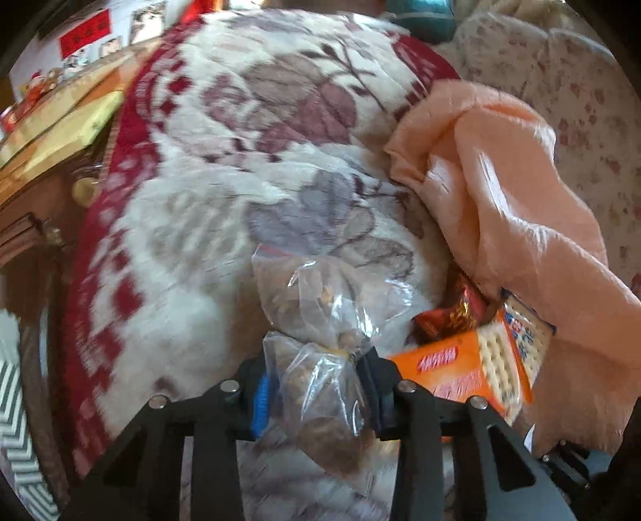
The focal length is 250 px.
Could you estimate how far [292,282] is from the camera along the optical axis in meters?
0.11

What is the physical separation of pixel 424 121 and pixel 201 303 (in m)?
0.27

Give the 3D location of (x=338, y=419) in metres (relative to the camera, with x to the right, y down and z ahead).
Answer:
(0.008, 0.052, 0.078)

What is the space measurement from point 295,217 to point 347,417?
13.9cm

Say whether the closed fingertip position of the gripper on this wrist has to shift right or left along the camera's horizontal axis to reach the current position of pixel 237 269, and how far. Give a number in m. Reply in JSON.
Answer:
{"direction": "left", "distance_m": 0.050}

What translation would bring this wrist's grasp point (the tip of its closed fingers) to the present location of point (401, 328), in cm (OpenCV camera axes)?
(5.7, 0.0, 2.7)

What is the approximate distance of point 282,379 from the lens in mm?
84

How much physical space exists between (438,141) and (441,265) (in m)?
0.14

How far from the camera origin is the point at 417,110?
20.9cm

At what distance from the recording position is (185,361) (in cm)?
12.0

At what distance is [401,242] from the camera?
0.20 m

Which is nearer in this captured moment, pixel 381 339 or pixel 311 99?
pixel 381 339

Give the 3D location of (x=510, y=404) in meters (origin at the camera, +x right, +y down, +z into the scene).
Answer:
(0.117, 0.077, 0.099)

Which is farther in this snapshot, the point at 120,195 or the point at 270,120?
the point at 270,120

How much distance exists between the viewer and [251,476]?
3.82 inches

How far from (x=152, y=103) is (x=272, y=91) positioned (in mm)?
141

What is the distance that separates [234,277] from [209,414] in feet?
0.32

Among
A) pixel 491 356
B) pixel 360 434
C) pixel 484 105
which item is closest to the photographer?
pixel 360 434

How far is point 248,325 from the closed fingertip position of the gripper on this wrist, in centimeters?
4.1

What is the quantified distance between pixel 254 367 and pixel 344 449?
47 mm

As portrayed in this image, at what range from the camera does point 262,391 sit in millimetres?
78

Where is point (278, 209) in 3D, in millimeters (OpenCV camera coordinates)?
(-29, -50, 176)

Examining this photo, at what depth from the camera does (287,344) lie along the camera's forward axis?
9.4 cm

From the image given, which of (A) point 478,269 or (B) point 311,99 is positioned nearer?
(A) point 478,269

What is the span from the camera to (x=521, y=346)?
128 millimetres

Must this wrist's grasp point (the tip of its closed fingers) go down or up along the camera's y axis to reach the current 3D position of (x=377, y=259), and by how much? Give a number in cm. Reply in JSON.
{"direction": "up", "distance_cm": 4.8}

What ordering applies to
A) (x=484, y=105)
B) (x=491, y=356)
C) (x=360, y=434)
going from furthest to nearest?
(x=484, y=105)
(x=491, y=356)
(x=360, y=434)
